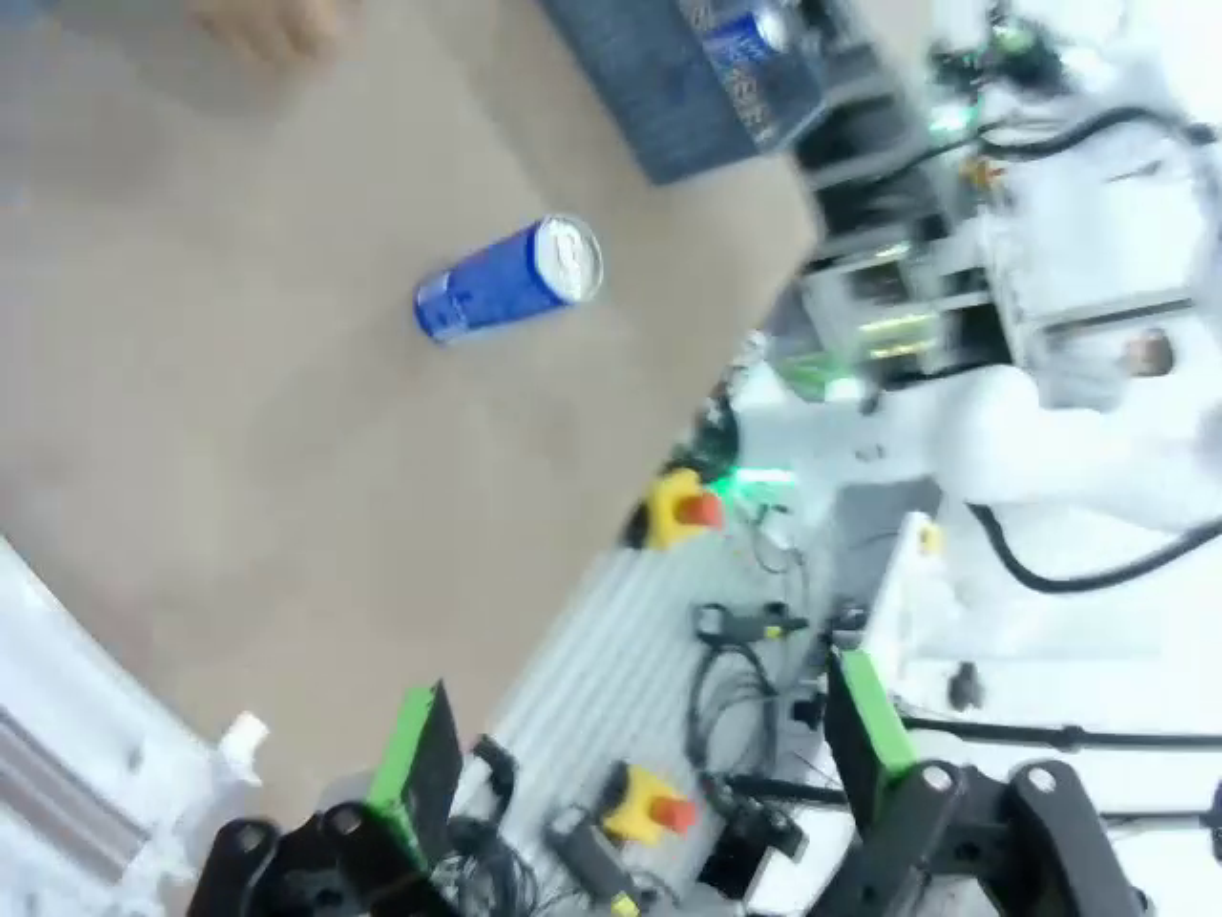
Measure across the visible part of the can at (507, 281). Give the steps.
Physical span ~ 4.8 cm
Edges: (496, 243), (519, 320)
Span in the image = sqrt((519 - 496)**2 + (320 - 243)**2) = 80 px
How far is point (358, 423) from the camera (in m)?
0.416
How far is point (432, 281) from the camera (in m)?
0.445
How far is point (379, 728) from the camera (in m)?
0.408
